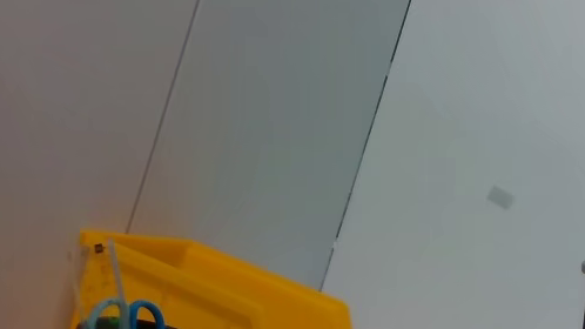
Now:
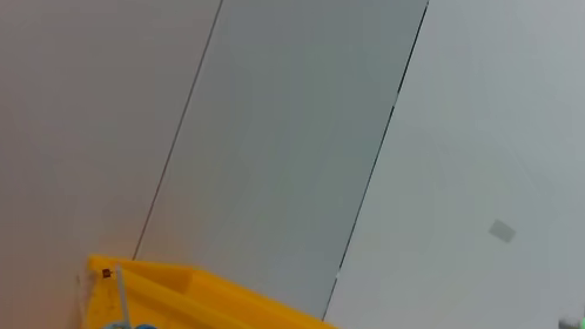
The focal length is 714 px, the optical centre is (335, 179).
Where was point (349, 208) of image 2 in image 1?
[345, 177]
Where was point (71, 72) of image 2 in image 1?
[54, 40]
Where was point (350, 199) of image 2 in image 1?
[346, 168]
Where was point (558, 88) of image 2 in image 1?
[556, 50]
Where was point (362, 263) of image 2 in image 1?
[359, 233]
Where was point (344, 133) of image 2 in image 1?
[339, 101]
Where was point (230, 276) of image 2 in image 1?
[226, 249]
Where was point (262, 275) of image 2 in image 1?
[259, 247]
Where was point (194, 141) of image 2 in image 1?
[185, 111]
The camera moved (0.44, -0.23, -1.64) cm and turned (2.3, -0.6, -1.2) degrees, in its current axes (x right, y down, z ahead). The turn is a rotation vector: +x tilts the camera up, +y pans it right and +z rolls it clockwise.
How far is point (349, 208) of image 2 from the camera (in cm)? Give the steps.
In image 1: (345, 177)
Lens distortion: small
Corrected for the turn = (345, 177) rotated by (-2.3, 0.6, 1.2) degrees = (352, 206)
Disparity in x = 352 - 349 = 3 px, too small to triangulate
Depth ~ 98.2 cm
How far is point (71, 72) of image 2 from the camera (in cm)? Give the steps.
In image 1: (54, 40)
Lens distortion: small
Corrected for the turn = (54, 40) rotated by (-2.3, 0.6, 1.2) degrees = (67, 64)
Disparity in y = 64 - 72 = -8 px, too small to triangulate
Depth ~ 53.9 cm
